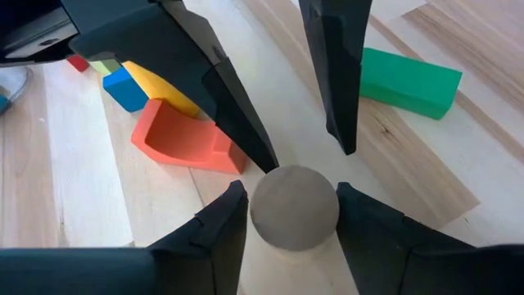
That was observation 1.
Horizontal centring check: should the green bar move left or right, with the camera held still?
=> Left
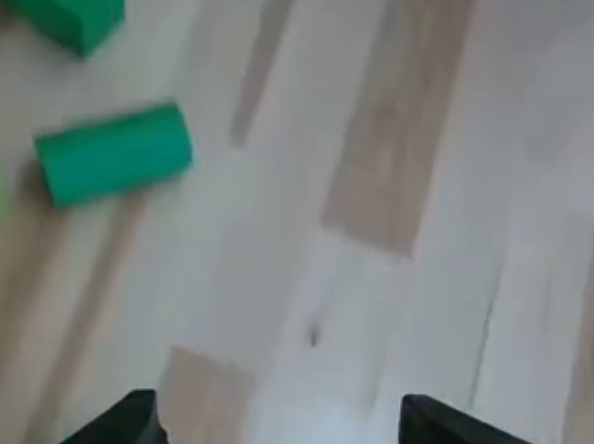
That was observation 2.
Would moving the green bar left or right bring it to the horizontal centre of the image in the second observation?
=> Right
